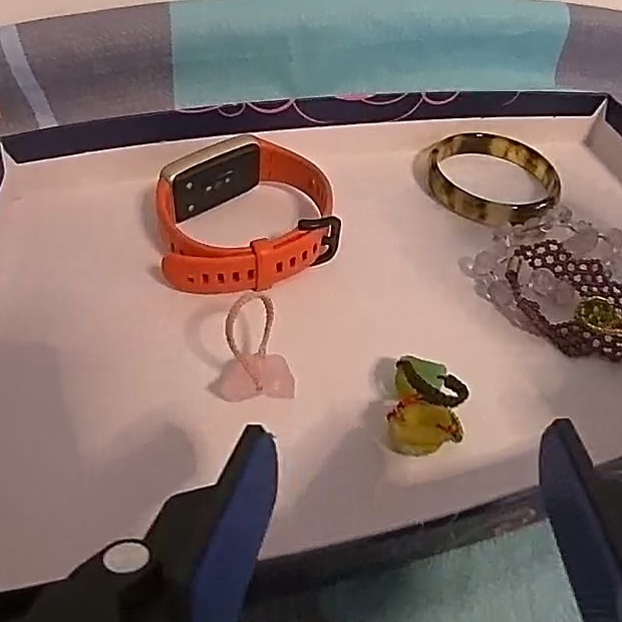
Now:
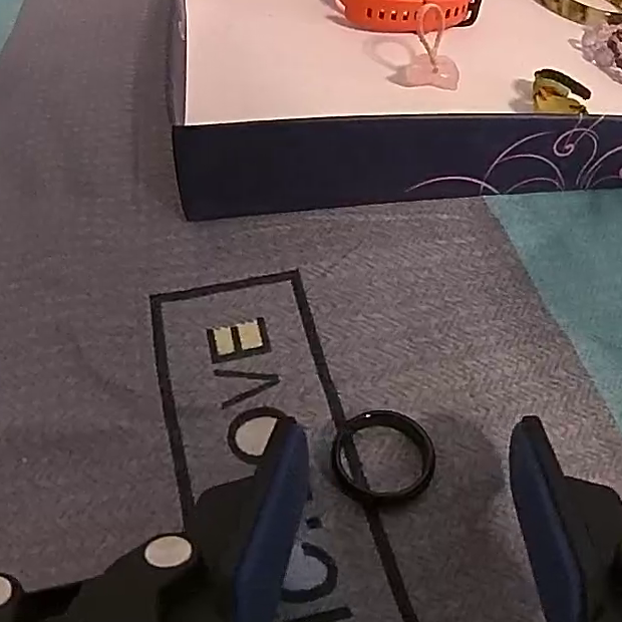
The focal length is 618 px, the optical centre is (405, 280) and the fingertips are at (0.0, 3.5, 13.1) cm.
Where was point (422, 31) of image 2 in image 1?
[263, 285]
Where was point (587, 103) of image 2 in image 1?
[461, 413]
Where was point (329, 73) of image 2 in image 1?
[135, 386]
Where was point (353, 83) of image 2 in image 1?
[162, 400]
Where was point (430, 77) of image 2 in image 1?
[255, 390]
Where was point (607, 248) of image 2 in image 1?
out of view
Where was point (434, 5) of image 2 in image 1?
[273, 256]
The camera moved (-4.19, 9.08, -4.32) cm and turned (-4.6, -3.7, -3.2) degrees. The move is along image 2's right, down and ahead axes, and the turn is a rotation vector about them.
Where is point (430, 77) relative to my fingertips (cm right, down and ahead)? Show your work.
In image 1: (255, 390)
Lens distortion: small
With the camera's turn undone = (255, 390) rotated by (4.6, 3.7, 3.2) degrees = (294, 331)
Parallax in y = 331 - 77 = 254 px
Pixels from centre = 331 - 280 = 51 px
Depth = (focal length * move down - pixels from centre * move ahead) / parallax = (618 * 9.08 - 51 * (-4.32)) / 254 = (5611.44 - (-220.32)) / 254 = 5831.76 / 254 = 23.0 cm
Right of the camera ~ 1.0 cm
Down from the camera ~ -7.8 cm
Offset = (right, down, depth) - fingertips = (1.0, -7.8, 23.0) - (0.0, 3.5, 13.1) = (1.0, -11.3, 9.9) cm
Between the fingers? no
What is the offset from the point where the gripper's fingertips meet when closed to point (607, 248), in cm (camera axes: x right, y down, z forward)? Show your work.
In image 1: out of view, so can't triangulate
Estimated depth ~ 18.3 cm
Right of the camera ~ 6.2 cm
Down from the camera ~ -1.0 cm
Offset = (right, down, depth) - fingertips = (6.2, -1.0, 18.3) - (0.0, 3.5, 13.1) = (6.2, -4.5, 5.2) cm
Between the fingers? no
